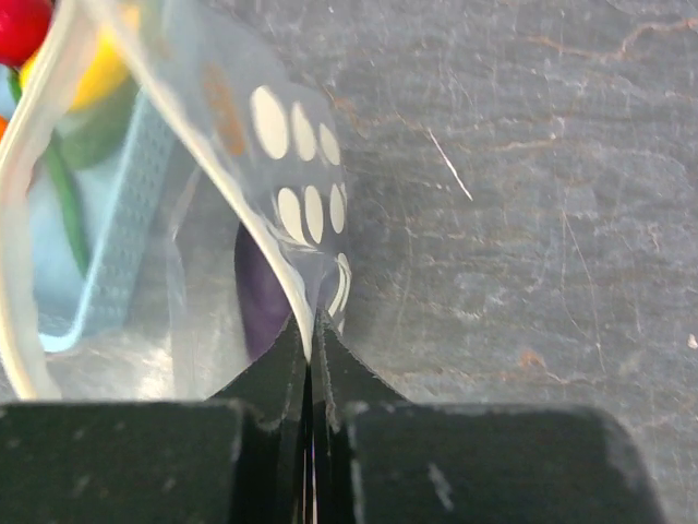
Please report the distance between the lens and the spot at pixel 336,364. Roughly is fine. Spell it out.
Ninety-eight millimetres.
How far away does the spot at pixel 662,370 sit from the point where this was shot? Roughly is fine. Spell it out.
Three hundred seventy-seven millimetres.
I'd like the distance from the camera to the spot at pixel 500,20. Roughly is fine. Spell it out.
Four hundred fourteen millimetres.
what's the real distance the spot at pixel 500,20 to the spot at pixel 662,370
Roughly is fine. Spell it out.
Three hundred fourteen millimetres.
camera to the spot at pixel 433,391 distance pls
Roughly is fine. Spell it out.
Three hundred seventy-two millimetres.
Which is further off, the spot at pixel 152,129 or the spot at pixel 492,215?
The spot at pixel 492,215.
